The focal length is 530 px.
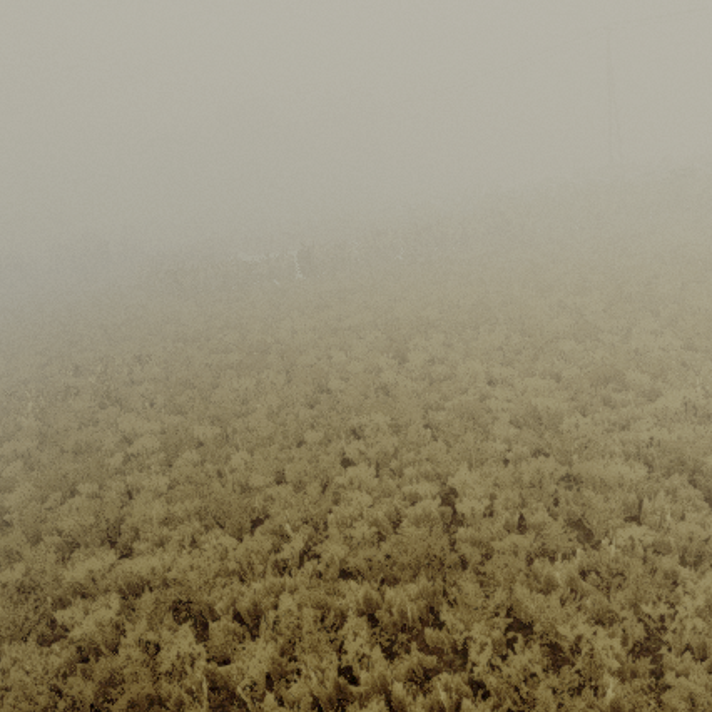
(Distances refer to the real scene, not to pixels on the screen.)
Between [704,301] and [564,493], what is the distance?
855cm

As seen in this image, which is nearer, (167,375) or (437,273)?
(167,375)

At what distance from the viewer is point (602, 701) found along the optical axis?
502cm

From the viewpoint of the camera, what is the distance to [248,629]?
6581mm

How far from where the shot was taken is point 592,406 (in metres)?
9.88

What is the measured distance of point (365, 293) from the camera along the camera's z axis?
21255 mm

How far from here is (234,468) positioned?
993cm

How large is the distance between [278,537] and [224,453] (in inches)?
113

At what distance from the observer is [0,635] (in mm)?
6922

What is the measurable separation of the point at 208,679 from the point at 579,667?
3.82m

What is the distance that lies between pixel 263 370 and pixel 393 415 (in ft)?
19.4

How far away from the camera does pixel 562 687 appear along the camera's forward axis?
191 inches

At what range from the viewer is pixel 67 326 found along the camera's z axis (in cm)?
2548

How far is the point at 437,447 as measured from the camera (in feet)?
28.1

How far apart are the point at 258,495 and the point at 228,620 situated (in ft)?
7.91

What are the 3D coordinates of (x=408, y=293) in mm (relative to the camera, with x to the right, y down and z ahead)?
(1907, -2325, 19711)

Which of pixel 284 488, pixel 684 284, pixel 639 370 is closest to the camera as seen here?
pixel 284 488

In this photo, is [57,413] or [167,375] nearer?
[57,413]

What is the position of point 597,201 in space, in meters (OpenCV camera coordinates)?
(12.76, -8.23, 28.59)

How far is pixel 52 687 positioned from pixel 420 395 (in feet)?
26.9

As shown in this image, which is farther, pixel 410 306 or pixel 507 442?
pixel 410 306

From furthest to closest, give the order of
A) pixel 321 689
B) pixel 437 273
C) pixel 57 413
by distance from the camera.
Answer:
pixel 437 273
pixel 57 413
pixel 321 689
